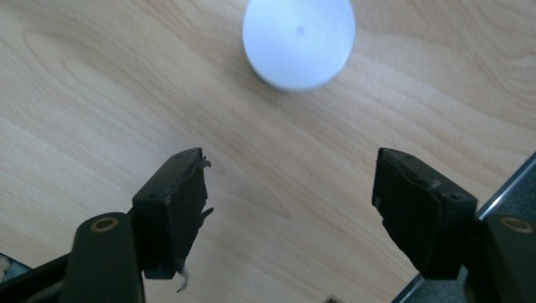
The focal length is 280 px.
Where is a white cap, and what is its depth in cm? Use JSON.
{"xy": [298, 32], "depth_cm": 9.5}
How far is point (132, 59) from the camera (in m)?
0.144
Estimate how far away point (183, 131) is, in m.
0.155
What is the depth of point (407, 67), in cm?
15.2
